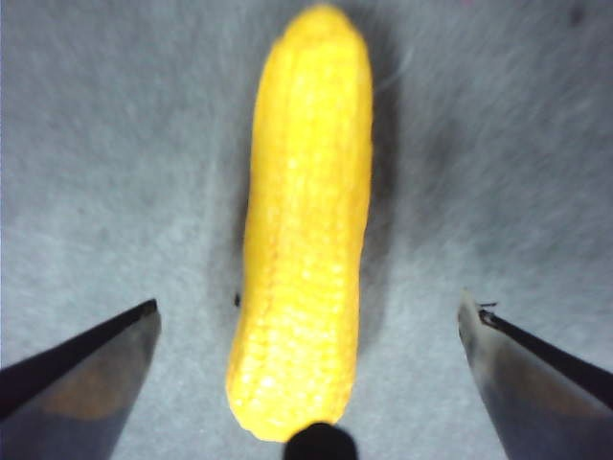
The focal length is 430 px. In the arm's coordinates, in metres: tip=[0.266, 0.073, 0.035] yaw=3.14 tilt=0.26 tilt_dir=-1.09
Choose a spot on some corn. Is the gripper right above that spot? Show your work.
Corn: pixel (302, 240)
Going straight down, the gripper lands at: (313, 311)
Error right in the image ≈ -0.003 m
Error up in the image ≈ 0.023 m
Image right, in the arm's axes = (cos(yaw), sin(yaw)) = (cos(3.14), sin(3.14)) = (-1.000, 0.002)
Image up, in the arm's axes = (-sin(yaw), cos(yaw)) = (-0.002, -1.000)
Move = error right × image right + error up × image up = -0.003 × (-1.000, 0.002) + 0.023 × (-0.002, -1.000) = (0.003, -0.023) m
Goal = tip + move = (0.266, 0.073) + (0.003, -0.023) = (0.269, 0.050) m
Length of the move = √(0.003² + (-0.023)²) = 0.023 m
Lined up (within 0.02 m)? 0.023 ≥ 0.02, so no
